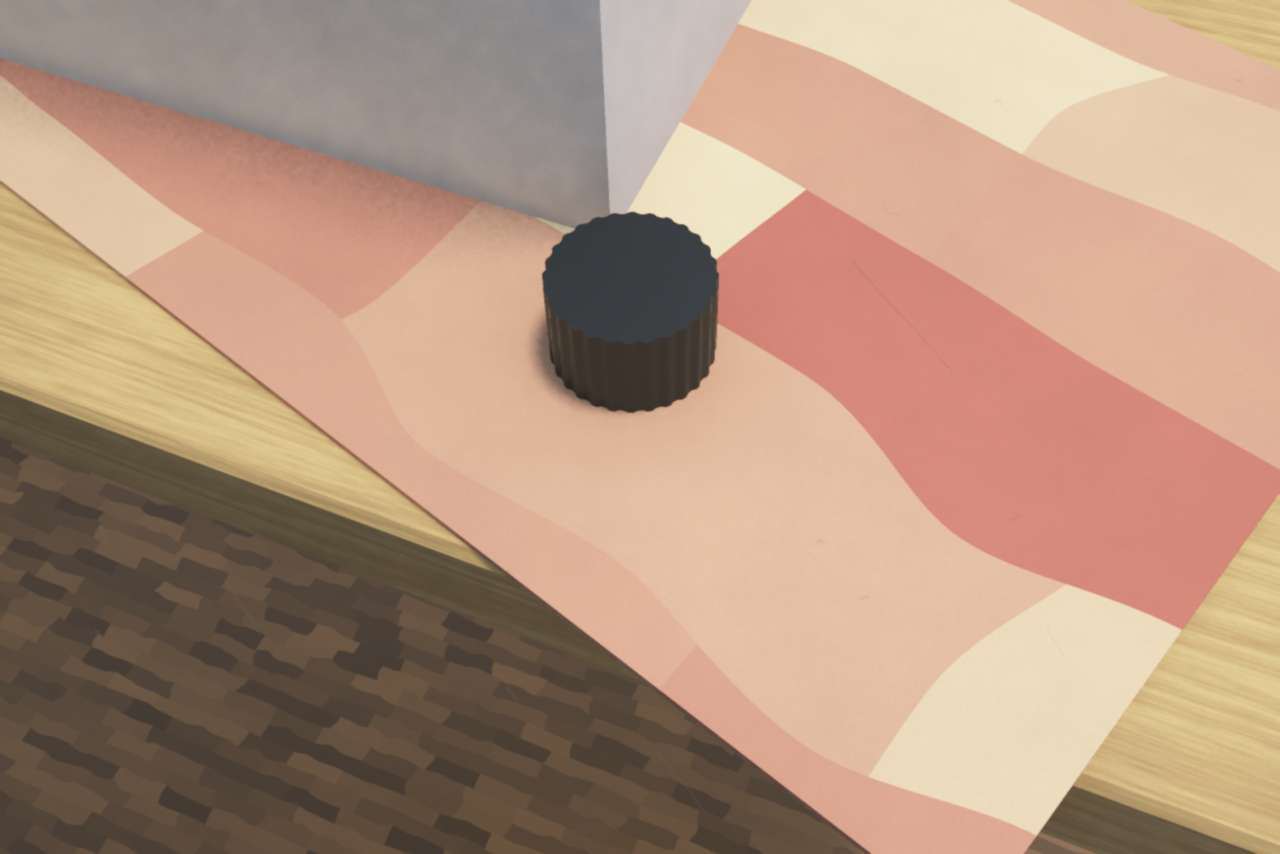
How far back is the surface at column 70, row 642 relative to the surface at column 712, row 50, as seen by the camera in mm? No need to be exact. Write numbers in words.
Eight hundred thirty millimetres
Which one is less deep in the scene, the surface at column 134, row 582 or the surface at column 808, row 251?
The surface at column 808, row 251
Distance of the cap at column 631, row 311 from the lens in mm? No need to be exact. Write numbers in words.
Two hundred eighty-four millimetres
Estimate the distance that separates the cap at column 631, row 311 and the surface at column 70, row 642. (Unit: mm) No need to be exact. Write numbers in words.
One thousand forty millimetres
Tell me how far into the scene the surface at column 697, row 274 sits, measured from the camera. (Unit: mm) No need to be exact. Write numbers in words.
Two hundred eighty-nine millimetres
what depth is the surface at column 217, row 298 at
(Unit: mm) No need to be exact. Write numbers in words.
Three hundred eighteen millimetres
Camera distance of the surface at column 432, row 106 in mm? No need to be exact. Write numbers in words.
Three hundred sixteen millimetres
